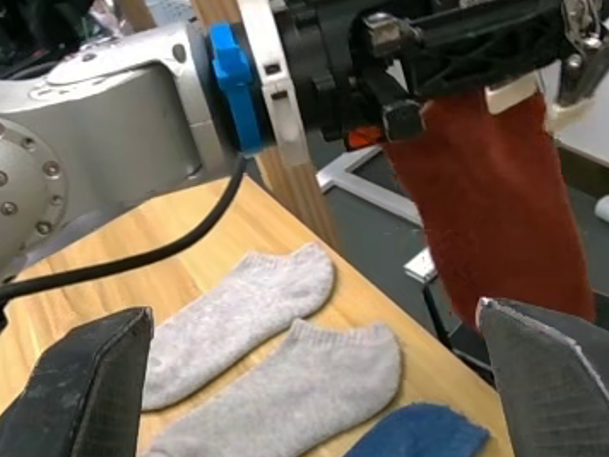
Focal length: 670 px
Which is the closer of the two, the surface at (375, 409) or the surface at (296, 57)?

surface at (296, 57)

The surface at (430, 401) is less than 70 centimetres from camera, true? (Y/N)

Y

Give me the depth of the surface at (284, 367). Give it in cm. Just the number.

43.1

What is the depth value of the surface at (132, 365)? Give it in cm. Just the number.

9.2

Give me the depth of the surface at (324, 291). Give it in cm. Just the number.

47.5

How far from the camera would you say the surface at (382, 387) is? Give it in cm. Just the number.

39.5

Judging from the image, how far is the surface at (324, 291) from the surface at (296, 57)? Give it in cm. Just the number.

27.1

